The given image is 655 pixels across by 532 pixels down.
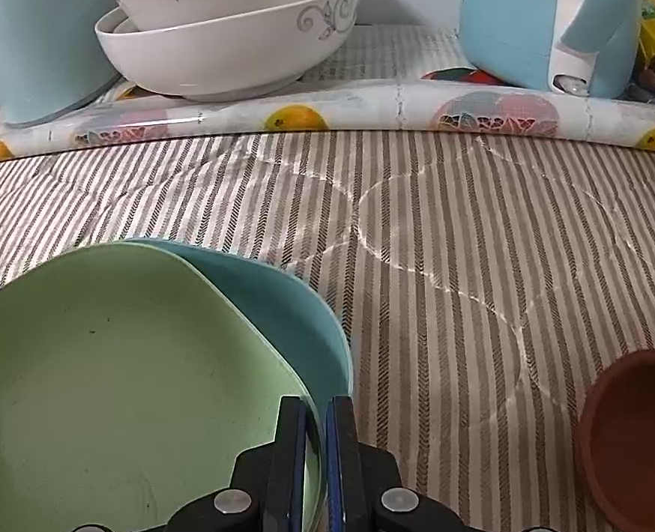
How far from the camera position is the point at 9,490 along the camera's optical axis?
13.1 cm

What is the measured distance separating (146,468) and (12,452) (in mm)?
58

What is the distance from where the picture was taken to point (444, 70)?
333 mm

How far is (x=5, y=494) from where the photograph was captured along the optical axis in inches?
5.12

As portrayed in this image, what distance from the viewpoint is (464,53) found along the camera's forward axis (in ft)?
1.100

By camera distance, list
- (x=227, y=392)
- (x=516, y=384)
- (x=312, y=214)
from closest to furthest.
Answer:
(x=227, y=392) < (x=516, y=384) < (x=312, y=214)

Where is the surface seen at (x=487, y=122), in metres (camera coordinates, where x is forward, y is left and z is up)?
(0.261, -0.098, 0.088)

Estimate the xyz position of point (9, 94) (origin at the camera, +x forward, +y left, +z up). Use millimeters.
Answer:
(313, 275, 155)

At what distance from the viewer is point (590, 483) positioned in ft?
0.393

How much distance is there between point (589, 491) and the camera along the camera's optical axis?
119 millimetres

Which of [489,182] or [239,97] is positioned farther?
[239,97]

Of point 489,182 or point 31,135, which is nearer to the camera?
point 489,182

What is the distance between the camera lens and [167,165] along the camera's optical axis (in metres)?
0.277

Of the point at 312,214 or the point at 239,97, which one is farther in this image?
the point at 239,97

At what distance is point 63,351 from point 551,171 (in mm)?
273

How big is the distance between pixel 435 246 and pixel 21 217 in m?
0.265

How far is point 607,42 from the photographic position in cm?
22.8

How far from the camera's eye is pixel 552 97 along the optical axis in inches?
10.07

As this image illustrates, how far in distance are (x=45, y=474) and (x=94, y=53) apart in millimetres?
344

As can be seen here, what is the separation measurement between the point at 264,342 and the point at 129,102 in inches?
10.72

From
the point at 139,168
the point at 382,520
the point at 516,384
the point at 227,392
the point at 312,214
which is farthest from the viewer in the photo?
the point at 139,168

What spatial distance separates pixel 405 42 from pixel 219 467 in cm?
36.4

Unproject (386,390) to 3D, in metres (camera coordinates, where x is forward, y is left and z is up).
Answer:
(0.177, -0.023, -0.049)
